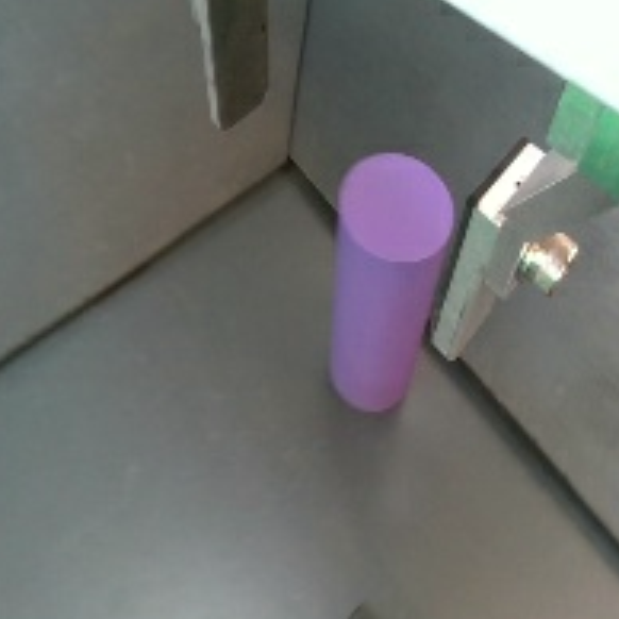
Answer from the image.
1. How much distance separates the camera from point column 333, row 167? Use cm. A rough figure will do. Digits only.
34
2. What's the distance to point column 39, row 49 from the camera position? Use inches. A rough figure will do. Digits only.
11
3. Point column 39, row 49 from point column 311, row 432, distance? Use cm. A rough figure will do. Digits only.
23
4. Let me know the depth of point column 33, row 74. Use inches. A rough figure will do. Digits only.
11
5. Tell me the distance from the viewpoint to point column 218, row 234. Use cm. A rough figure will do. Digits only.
34
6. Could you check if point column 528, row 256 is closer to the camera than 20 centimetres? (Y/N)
Y.
